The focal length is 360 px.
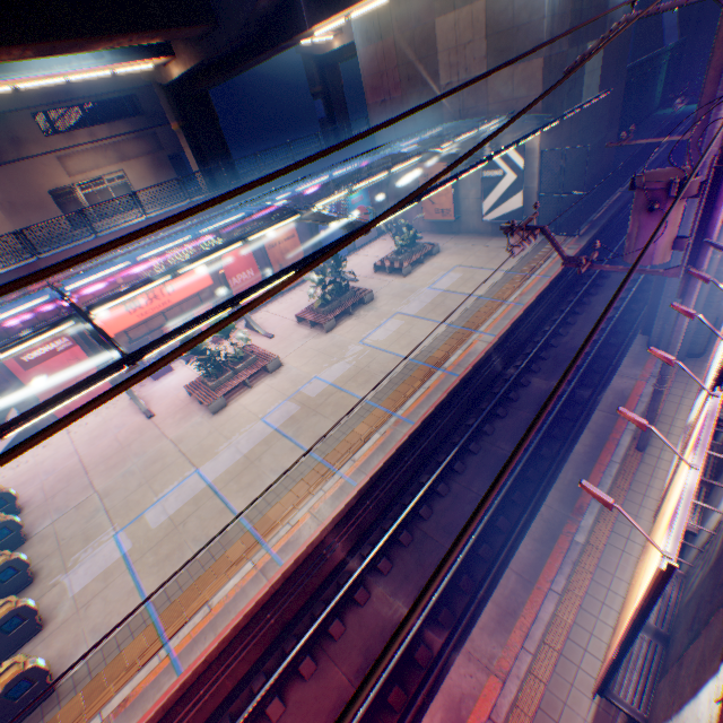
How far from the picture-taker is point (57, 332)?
27.6ft

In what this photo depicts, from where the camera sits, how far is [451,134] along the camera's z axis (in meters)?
21.6

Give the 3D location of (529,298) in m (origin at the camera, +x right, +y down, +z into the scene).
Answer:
(8.18, -3.06, 17.62)

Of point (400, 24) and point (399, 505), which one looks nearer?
point (399, 505)

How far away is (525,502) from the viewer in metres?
11.1

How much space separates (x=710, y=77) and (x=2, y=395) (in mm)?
27170

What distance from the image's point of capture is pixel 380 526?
11.4 m

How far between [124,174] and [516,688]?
143 feet

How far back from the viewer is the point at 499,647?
293 inches

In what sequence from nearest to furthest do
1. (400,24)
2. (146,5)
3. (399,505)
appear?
(399,505)
(146,5)
(400,24)

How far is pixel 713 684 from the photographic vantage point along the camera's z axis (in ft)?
10.8

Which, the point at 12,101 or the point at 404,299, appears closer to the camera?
the point at 404,299

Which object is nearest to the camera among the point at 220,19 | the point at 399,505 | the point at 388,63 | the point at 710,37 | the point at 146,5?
the point at 399,505

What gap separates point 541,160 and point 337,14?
13031mm

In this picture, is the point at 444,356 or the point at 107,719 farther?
the point at 444,356

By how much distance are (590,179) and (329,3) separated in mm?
23002

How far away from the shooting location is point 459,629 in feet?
28.3

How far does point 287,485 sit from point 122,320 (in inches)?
516

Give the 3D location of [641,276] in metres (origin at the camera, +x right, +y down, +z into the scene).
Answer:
(14.30, -4.36, 18.48)

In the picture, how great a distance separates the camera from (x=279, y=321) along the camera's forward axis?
21922mm

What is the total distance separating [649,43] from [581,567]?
7061 cm

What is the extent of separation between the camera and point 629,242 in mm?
7309

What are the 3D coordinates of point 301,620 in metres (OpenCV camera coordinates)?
(-1.64, 7.04, 9.81)
